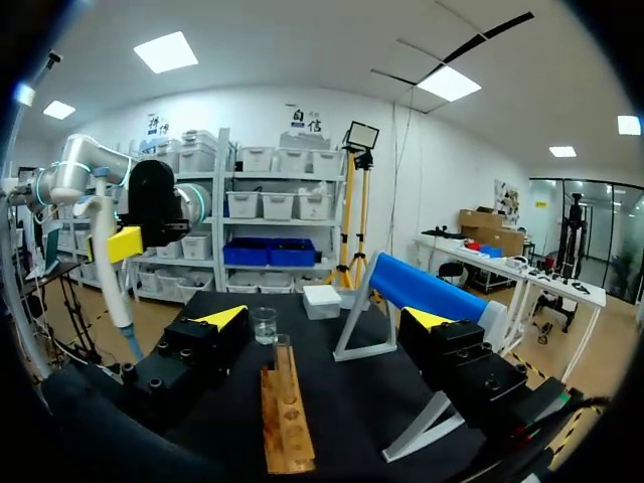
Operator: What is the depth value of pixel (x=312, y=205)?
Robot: around 1.85 m
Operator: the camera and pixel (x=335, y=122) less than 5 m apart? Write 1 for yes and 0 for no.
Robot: 1
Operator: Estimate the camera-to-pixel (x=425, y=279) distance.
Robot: around 0.27 m
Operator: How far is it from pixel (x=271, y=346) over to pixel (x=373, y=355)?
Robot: around 0.26 m
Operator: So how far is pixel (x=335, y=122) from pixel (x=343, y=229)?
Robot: around 1.42 m
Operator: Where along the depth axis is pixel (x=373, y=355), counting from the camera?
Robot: around 0.46 m
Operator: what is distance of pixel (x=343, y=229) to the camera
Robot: around 1.90 m
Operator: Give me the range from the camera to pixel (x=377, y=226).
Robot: around 2.65 m
